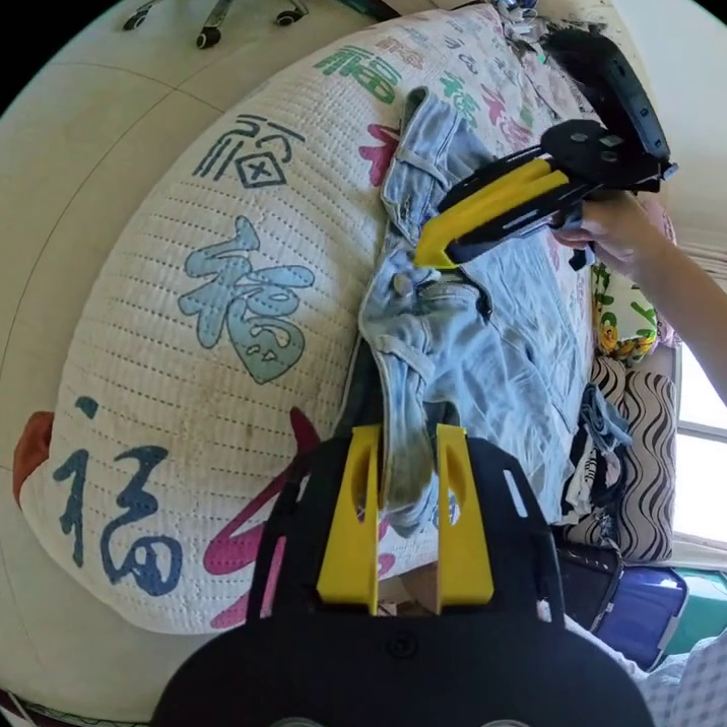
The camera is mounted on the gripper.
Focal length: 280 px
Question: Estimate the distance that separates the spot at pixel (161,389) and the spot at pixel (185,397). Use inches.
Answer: The estimated distance from the spot at pixel (185,397) to the spot at pixel (161,389) is 0.5 in.

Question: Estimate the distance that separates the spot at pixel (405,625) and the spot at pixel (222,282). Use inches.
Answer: The estimated distance from the spot at pixel (222,282) to the spot at pixel (405,625) is 6.2 in.

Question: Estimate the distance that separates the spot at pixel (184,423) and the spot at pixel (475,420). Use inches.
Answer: The estimated distance from the spot at pixel (475,420) to the spot at pixel (184,423) is 10.3 in.

